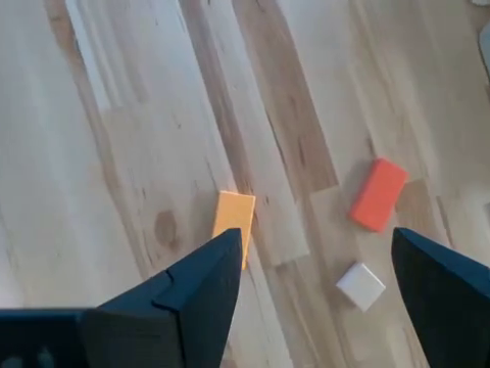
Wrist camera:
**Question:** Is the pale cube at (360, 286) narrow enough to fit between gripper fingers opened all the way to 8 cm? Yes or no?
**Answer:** yes

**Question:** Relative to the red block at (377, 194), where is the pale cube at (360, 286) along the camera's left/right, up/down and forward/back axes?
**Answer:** 1.5 cm to the left, 7.9 cm down, 0.4 cm back

